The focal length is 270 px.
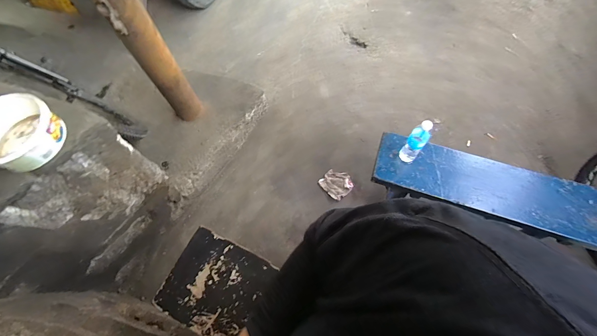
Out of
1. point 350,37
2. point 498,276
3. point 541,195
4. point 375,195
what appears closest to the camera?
point 498,276

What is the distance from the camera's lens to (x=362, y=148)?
5.282 ft

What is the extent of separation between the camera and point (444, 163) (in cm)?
104.9

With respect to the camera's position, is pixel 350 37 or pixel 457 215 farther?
pixel 350 37

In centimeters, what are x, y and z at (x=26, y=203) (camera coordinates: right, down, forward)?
(-77.0, 10.1, 76.4)

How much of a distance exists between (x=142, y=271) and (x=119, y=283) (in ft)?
0.348

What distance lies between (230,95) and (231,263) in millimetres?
1023

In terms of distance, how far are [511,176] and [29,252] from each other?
1.665 metres

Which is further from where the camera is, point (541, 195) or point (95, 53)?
point (95, 53)

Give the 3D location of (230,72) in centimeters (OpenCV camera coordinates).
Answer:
(-47.7, -67.3, 189.5)

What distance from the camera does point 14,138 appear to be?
2.457 feet

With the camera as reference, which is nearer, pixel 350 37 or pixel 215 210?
pixel 215 210

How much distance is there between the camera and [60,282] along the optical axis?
3.314ft

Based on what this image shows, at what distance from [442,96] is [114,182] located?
176.5 cm

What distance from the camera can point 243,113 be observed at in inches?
60.93

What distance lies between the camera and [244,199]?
4.918 ft

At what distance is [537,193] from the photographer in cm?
97.7

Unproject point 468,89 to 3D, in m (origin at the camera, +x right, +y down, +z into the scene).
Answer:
(1.038, -0.480, 1.644)

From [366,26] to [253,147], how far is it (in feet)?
4.360

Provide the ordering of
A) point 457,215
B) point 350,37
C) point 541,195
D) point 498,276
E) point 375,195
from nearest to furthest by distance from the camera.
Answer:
point 498,276
point 457,215
point 541,195
point 375,195
point 350,37

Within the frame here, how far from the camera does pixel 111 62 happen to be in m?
1.758

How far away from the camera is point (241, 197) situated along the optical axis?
4.935 ft

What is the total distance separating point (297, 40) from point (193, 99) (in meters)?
0.973
